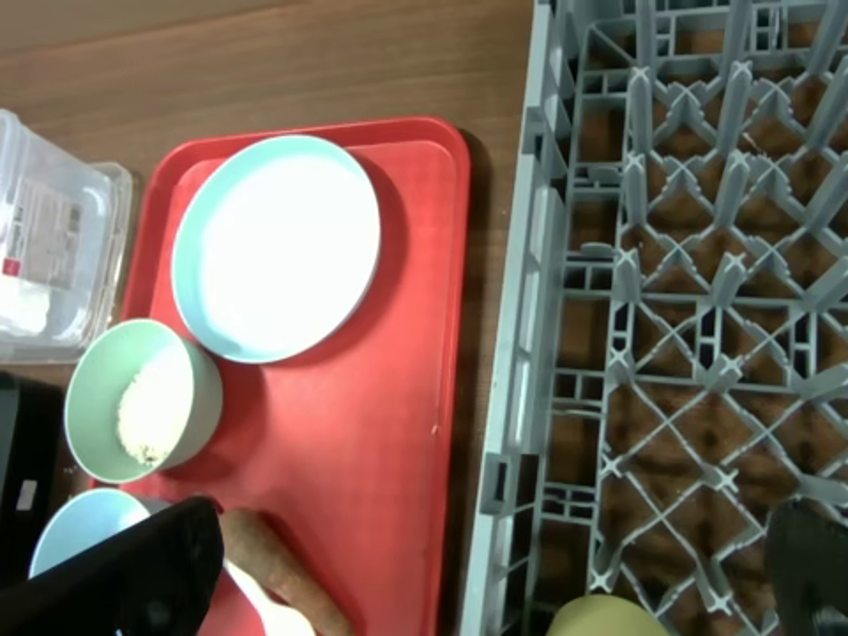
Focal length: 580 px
(1) Tell me which way, left or right, the TCP should go for the green bowl at pixel x=138, y=338.
Solution: For the green bowl at pixel x=138, y=338, it's left.
(2) Along the approach vector, what's the offset from the TCP to the green bowl at pixel x=138, y=338?
Solution: About 12.5 in.
(3) Need to know: does aligning with the light blue bowl at pixel x=103, y=511 require a leftward move of the jaws? (yes/no)
Solution: yes
